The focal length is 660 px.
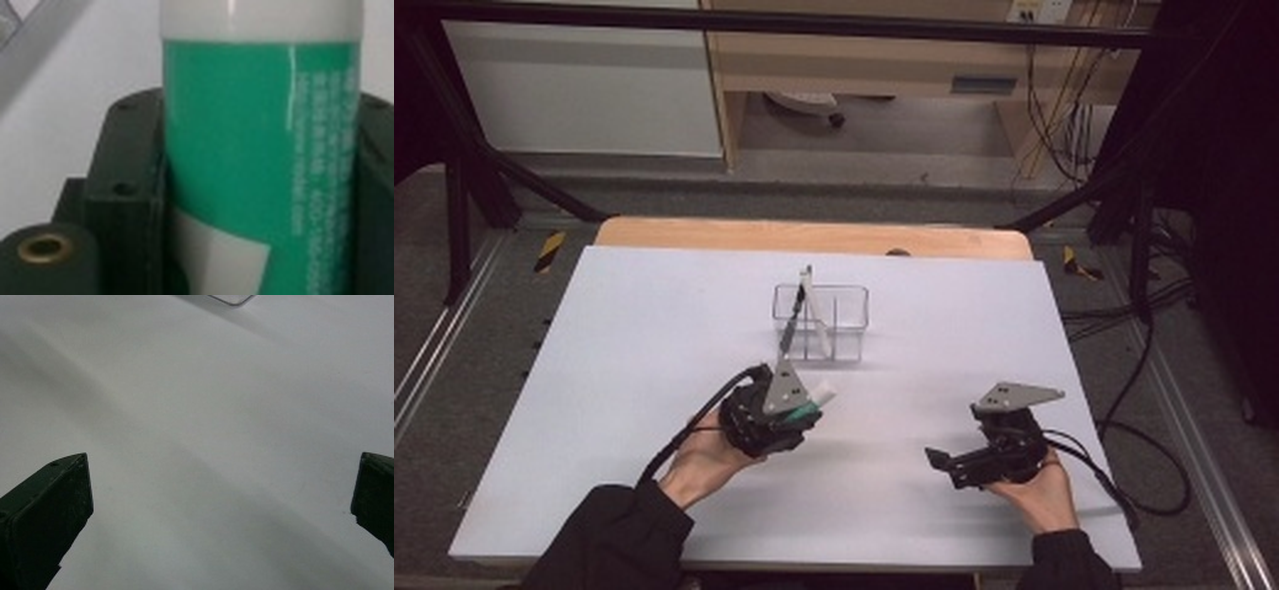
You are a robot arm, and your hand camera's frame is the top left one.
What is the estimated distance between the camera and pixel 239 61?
0.254ft

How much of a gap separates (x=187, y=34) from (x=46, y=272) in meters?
0.033

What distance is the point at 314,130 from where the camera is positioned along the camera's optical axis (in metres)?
0.080

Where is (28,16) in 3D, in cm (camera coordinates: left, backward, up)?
(6.1, -23.1, 4.7)

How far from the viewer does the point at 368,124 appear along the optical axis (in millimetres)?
92

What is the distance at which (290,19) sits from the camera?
76 millimetres

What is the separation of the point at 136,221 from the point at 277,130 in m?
0.020

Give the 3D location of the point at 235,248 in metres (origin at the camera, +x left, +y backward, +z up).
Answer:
(-0.005, -0.082, -0.012)

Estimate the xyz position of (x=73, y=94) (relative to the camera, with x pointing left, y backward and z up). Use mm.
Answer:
(41, -215, 18)

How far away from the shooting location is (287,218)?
0.081 m

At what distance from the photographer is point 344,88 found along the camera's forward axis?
0.082m

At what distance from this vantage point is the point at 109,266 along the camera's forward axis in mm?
76

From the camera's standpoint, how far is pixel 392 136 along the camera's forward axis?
0.290 feet

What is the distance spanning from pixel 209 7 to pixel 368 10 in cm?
14.6

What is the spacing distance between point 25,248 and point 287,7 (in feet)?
0.132

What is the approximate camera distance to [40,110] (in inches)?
8.45
